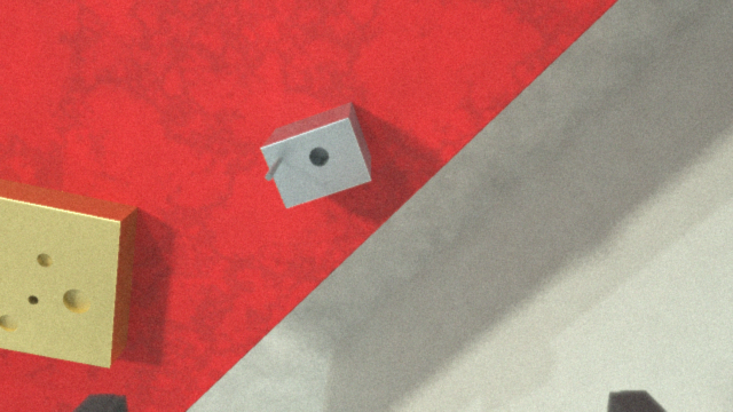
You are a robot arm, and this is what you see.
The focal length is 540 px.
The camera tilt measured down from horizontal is 70°.
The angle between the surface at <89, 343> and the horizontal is 0°.
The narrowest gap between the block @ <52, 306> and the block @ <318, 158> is 0.13 metres.
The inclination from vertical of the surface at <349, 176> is 90°.
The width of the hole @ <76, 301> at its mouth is 0.02 metres.
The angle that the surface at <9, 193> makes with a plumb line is 2°.
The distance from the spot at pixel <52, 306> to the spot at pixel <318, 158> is 0.25 metres.
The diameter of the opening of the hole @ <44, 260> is 0.01 metres.
